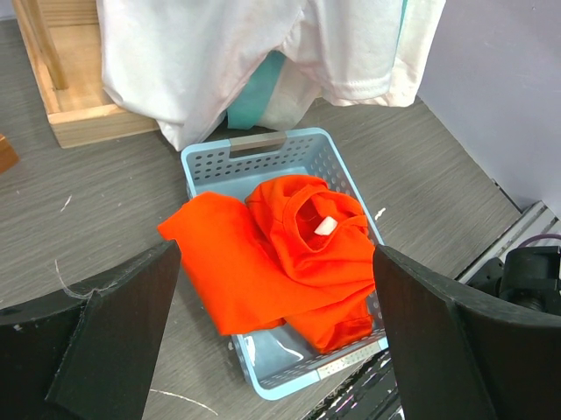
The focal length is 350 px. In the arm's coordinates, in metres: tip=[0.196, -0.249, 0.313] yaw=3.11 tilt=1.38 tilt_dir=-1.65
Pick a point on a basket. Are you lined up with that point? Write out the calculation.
Basket: at (279, 362)
Spot straight below the gripper: (219, 325)
Error right in the image ≈ 0.086 m
Error up in the image ≈ -0.021 m
Image right, in the arm's axes = (cos(yaw), sin(yaw)) = (cos(3.11), sin(3.11)) = (-1.000, 0.032)
Image up, in the arm's axes = (-sin(yaw), cos(yaw)) = (-0.032, -1.000)
Move = error right × image right + error up × image up = 0.086 × (-1.000, 0.032) + (-0.021) × (-0.032, -1.000) = (-0.085, 0.024) m
New position = tip + move = (0.196, -0.249) + (-0.085, 0.024) = (0.111, -0.225) m
Distance to move = √((-0.085)² + 0.024²) = 0.088 m
Lined up (within 0.02 m)? 0.088 ≥ 0.02, so no
